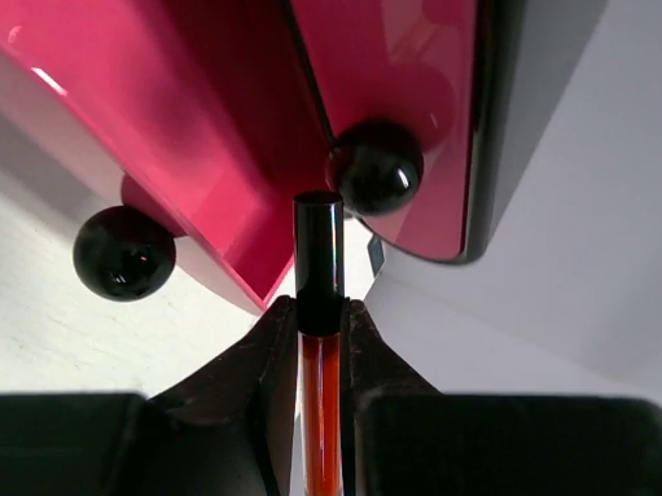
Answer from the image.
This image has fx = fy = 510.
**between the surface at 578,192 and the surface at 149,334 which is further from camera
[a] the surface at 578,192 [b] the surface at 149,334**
[a]

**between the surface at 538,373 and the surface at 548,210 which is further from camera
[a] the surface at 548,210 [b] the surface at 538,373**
[b]

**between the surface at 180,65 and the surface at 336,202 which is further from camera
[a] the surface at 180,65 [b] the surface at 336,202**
[a]

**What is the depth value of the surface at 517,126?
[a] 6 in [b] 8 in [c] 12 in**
[a]

